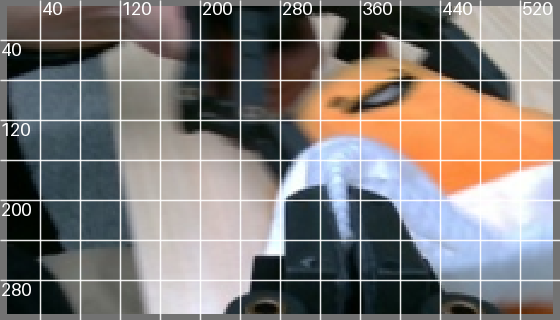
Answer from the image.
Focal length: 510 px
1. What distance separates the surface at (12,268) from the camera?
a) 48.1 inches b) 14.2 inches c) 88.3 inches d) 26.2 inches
b)
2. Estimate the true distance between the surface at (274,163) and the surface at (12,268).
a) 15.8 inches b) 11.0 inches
b)
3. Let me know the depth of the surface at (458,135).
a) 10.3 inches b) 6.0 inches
b)
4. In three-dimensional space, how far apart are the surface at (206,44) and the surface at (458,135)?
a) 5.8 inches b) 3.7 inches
b)
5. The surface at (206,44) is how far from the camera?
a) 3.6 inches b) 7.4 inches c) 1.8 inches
b)
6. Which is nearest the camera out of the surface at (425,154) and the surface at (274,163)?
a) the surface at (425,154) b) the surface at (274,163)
a)
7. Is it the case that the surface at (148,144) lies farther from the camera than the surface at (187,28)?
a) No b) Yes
b)
